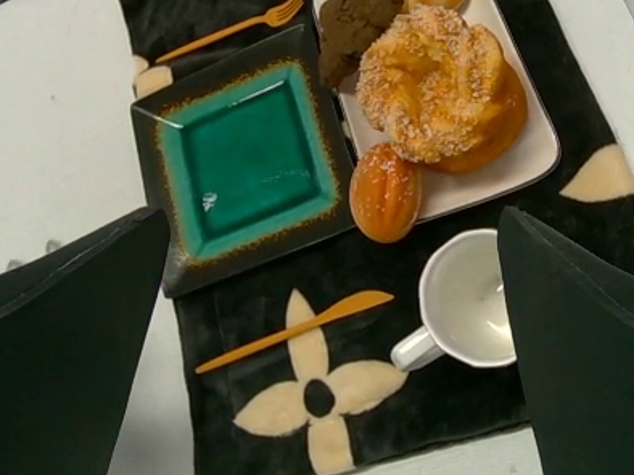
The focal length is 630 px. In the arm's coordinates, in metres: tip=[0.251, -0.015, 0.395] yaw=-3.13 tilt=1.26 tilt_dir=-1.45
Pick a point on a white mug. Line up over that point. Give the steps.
White mug: at (465, 327)
Where the gripper would land: (505, 334)
Gap right in the picture ≈ -0.017 m
Gap up in the picture ≈ -0.001 m
Picture right, in the arm's axes = (cos(yaw), sin(yaw)) = (cos(-3.13), sin(-3.13)) = (-1.000, -0.012)
Picture up, in the arm's axes = (-sin(yaw), cos(yaw)) = (0.012, -1.000)
Move = gap right * picture right + gap up * picture up = -0.017 * (-1.000, -0.012) + (-0.001) * (0.012, -1.000) = (0.017, 0.001) m
Goal = tip + move = (0.251, -0.015) + (0.017, 0.001) = (0.268, -0.014) m
Length of the move = sqrt(0.017^2 + 0.001^2) = 0.017 m
Lined up before moving (within 0.02 m)? 0.017 < 0.02, so yes
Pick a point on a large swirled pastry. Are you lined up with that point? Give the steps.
Large swirled pastry: at (438, 86)
Where the gripper would land: (505, 334)
Gap right in the picture ≈ -0.029 m
Gap up in the picture ≈ 0.179 m
Picture right, in the arm's axes = (cos(yaw), sin(yaw)) = (cos(-3.13), sin(-3.13)) = (-1.000, -0.012)
Picture up, in the arm's axes = (-sin(yaw), cos(yaw)) = (0.012, -1.000)
Move = gap right * picture right + gap up * picture up = -0.029 * (-1.000, -0.012) + 0.179 * (0.012, -1.000) = (0.031, -0.179) m
Goal = tip + move = (0.251, -0.015) + (0.031, -0.179) = (0.282, -0.194) m
Length of the move = sqrt(0.031^2 + (-0.179)^2) = 0.182 m
Lined up (within 0.02 m)? 0.182 >= 0.02, so no
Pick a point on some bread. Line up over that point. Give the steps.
Bread: at (386, 182)
Where the gripper would land: (505, 334)
Gap right in the picture ≈ -0.073 m
Gap up in the picture ≈ 0.108 m
Picture right, in the arm's axes = (cos(yaw), sin(yaw)) = (cos(-3.13), sin(-3.13)) = (-1.000, -0.012)
Picture up, in the arm's axes = (-sin(yaw), cos(yaw)) = (0.012, -1.000)
Move = gap right * picture right + gap up * picture up = -0.073 * (-1.000, -0.012) + 0.108 * (0.012, -1.000) = (0.074, -0.107) m
Goal = tip + move = (0.251, -0.015) + (0.074, -0.107) = (0.325, -0.122) m
Length of the move = sqrt(0.074^2 + (-0.107)^2) = 0.130 m
Lined up before moving (within 0.02 m)? 0.130 >= 0.02, so no
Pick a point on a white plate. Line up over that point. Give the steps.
White plate: at (535, 155)
Where the gripper would land: (505, 334)
Gap right in the picture ≈ 0.035 m
Gap up in the picture ≈ 0.135 m
Picture right, in the arm's axes = (cos(yaw), sin(yaw)) = (cos(-3.13), sin(-3.13)) = (-1.000, -0.012)
Picture up, in the arm's axes = (-sin(yaw), cos(yaw)) = (0.012, -1.000)
Move = gap right * picture right + gap up * picture up = 0.035 * (-1.000, -0.012) + 0.135 * (0.012, -1.000) = (-0.033, -0.135) m
Goal = tip + move = (0.251, -0.015) + (-0.033, -0.135) = (0.218, -0.150) m
Length of the move = sqrt((-0.033)^2 + (-0.135)^2) = 0.139 m
Lined up before moving (within 0.02 m)? 0.139 >= 0.02, so no
